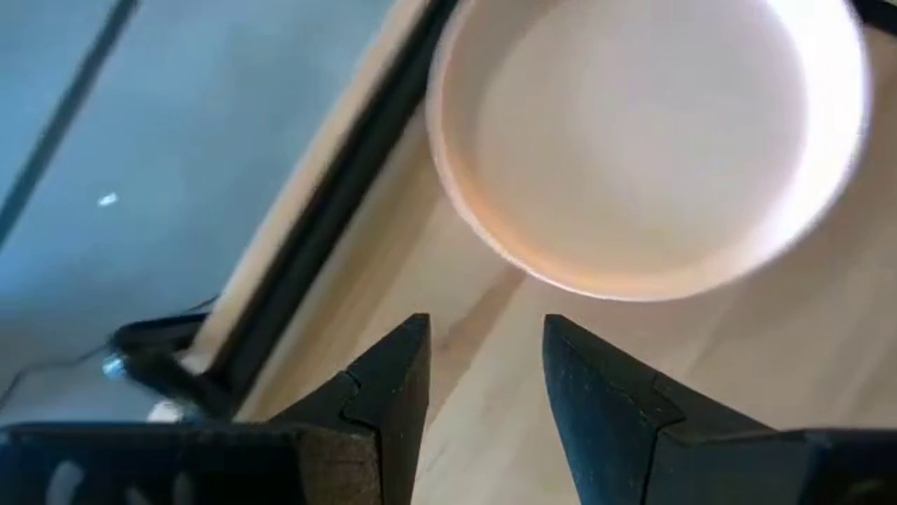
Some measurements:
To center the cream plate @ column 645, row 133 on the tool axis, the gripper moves 8.6cm to the right and 3.6cm up.
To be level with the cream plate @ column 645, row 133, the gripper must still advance 13.5cm.
